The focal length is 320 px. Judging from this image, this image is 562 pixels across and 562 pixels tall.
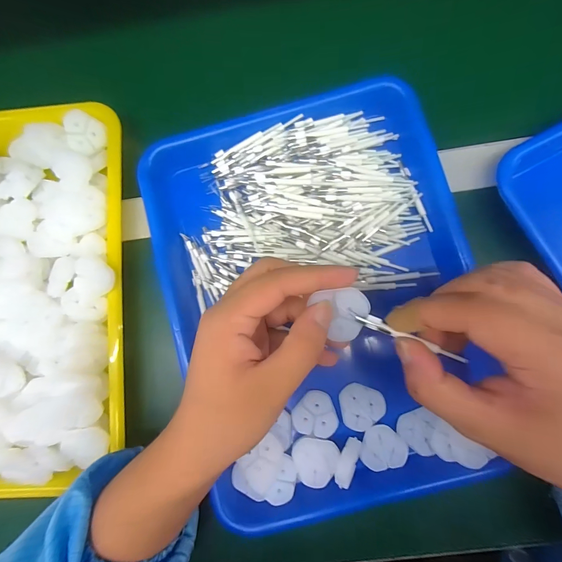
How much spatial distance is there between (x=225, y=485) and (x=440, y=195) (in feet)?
0.973

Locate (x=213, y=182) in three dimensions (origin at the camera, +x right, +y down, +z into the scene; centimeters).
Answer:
(-6.1, -9.0, 29.5)

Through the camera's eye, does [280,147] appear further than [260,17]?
No

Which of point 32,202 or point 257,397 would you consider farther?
point 32,202

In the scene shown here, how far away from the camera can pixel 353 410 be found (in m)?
0.270

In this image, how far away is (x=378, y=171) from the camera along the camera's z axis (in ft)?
0.902

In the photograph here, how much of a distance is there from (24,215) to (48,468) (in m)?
0.210

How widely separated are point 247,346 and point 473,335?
11.7 cm

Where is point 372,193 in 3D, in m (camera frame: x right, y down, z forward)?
(0.075, -0.072, 0.267)

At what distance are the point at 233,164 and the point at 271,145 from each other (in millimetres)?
39

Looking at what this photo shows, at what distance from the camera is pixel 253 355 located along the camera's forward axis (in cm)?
18.7

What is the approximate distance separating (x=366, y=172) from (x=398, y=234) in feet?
0.195

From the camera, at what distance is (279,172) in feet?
0.877

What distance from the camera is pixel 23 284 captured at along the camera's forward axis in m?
0.264

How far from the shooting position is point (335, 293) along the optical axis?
0.193m

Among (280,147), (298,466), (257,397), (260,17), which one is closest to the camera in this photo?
(257,397)

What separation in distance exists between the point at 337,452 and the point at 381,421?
4.4 cm

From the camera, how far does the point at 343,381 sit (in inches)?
11.13

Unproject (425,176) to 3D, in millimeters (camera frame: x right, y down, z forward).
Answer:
(124, -89, 277)

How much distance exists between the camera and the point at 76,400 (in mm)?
260

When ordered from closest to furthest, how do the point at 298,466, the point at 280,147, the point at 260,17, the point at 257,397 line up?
the point at 257,397
the point at 298,466
the point at 280,147
the point at 260,17

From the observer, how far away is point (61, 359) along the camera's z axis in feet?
0.875

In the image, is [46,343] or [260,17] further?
[260,17]
